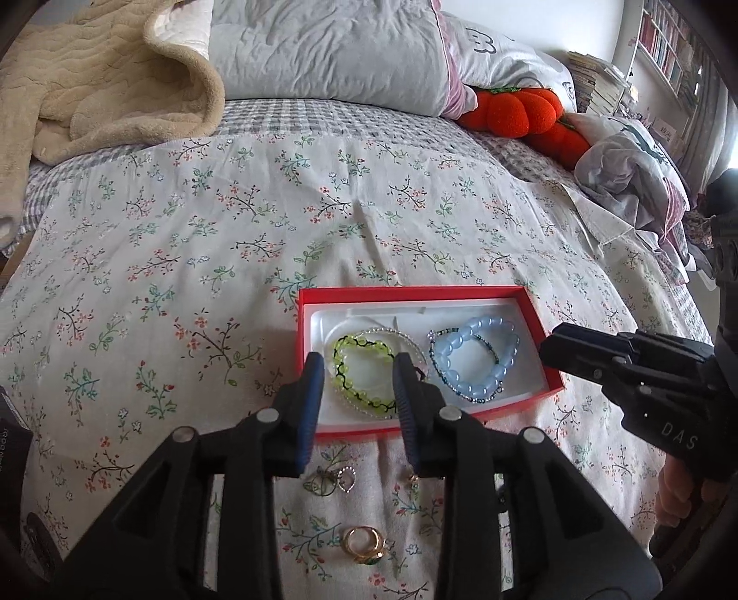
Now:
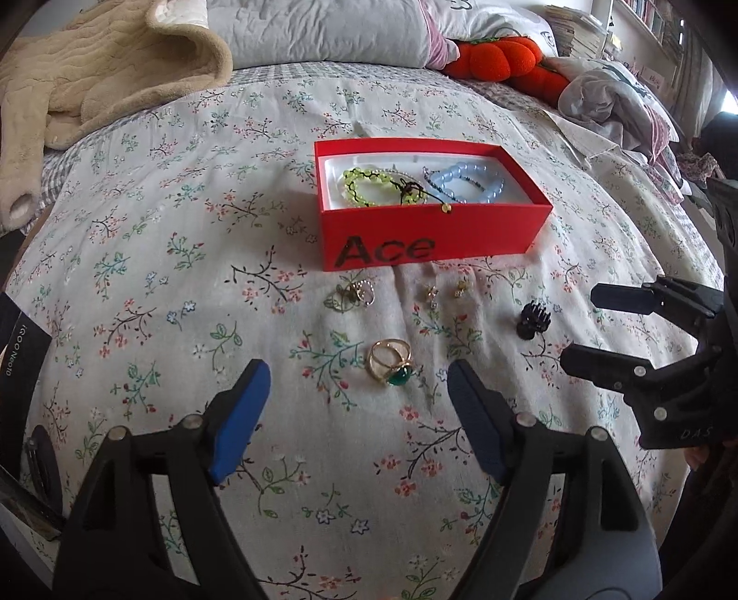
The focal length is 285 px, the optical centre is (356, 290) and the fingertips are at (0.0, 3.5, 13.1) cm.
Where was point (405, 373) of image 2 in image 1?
[377, 560]
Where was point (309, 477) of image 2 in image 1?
out of view
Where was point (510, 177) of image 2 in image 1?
[525, 331]
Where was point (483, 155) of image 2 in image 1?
[500, 298]
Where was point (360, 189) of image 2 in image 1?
[351, 363]
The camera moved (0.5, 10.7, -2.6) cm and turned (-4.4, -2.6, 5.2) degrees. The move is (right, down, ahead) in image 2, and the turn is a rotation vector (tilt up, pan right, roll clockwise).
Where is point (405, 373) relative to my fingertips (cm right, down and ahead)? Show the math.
Same point in image 1: (377, 560)
Lens distortion: too large to triangulate
Depth ≈ 15.3 cm
Right of the camera ≈ 2.8 cm
Down from the camera ≈ 4.6 cm
Offset = (right, down, depth) − fingertips = (2.8, 4.6, 15.3) − (0.0, 3.5, 13.1) = (2.8, 1.1, 2.2) cm
Between the fingers? no
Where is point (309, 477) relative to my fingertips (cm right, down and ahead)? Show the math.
Same point in image 1: out of view, so can't triangulate
Depth ≈ 12.1 cm
Right of the camera ≈ -2.4 cm
Down from the camera ≈ 9.5 cm
Offset = (right, down, depth) − fingertips = (-2.4, 9.5, 12.1) − (0.0, 3.5, 13.1) = (-2.4, 6.0, -1.0) cm
Between the fingers? no
